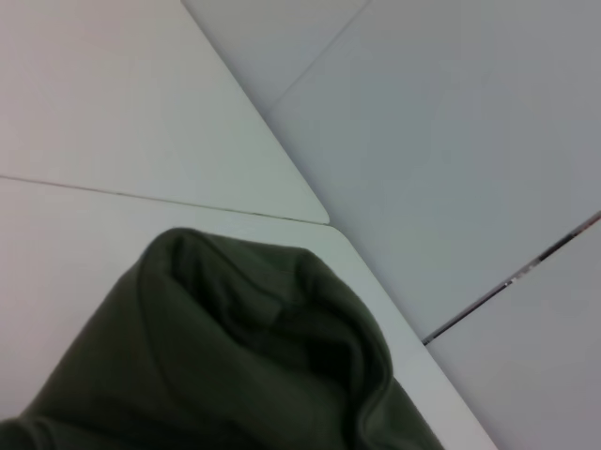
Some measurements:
How long would a straight line from the surface at (x=63, y=102) to the surface at (x=204, y=53) be (cm)?
37.1

Depth check: is the table seen at (x=85, y=235) in front of the surface at (x=63, y=102) from the camera's point of view?
yep

how far away is the surface at (x=204, y=53) from the camera in this shot
(Unit: cm)
79.2

Depth to the surface at (x=28, y=298), please. (Unit: cm)
30.2

Tell me how far into the scene the surface at (x=474, y=131) sits, measured from the camera. (Unit: cm)
63.4

Pick the nearer of the surface at (x=295, y=52) and the surface at (x=464, y=15).
surface at (x=464, y=15)

